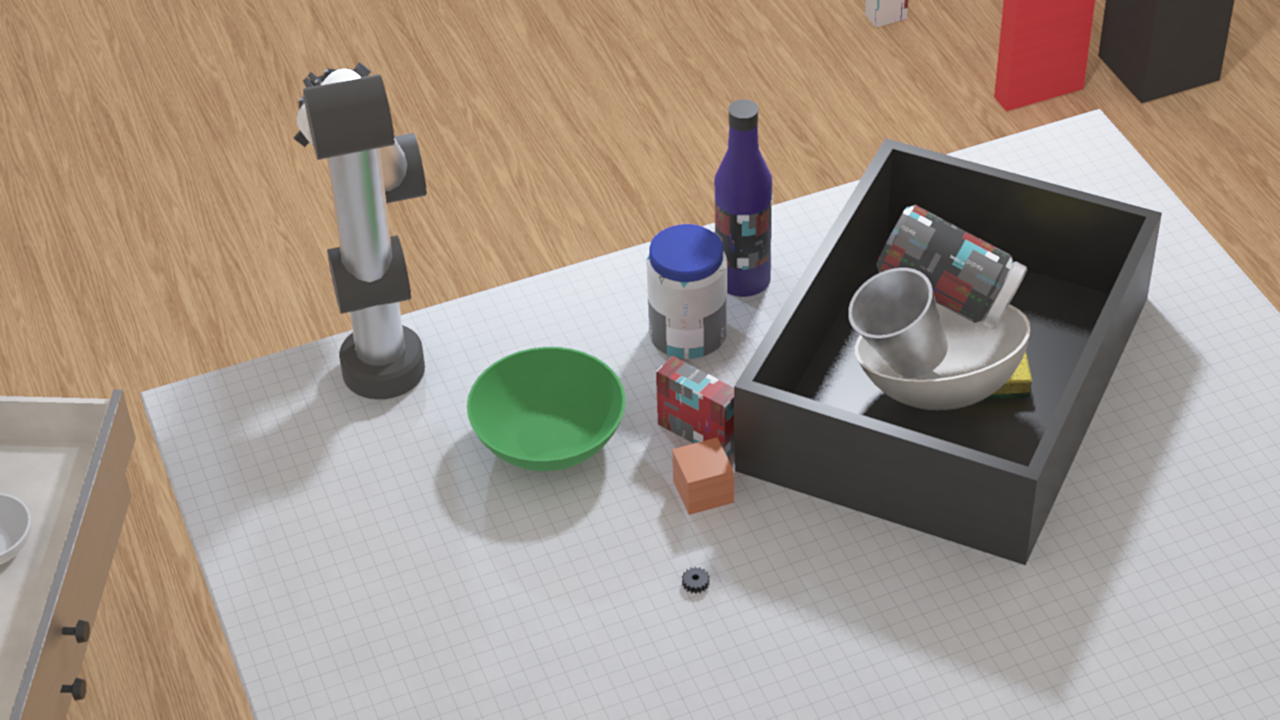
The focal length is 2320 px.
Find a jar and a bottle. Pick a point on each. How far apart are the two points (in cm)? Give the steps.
Jar: at (687, 291), depth ≈ 232.7 cm
Bottle: at (744, 204), depth ≈ 237.4 cm
Gap across the image ≈ 10.8 cm
Depth gap = 237.4 − 232.7 = 4.7 cm
Total distance = √(gap across the image² + depth gap²) = √(10.8² + 4.7²) = 11.8 cm
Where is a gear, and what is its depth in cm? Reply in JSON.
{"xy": [695, 580], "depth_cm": 218.2}
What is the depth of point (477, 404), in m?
2.310
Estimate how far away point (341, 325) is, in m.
3.619
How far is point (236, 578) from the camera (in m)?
2.212
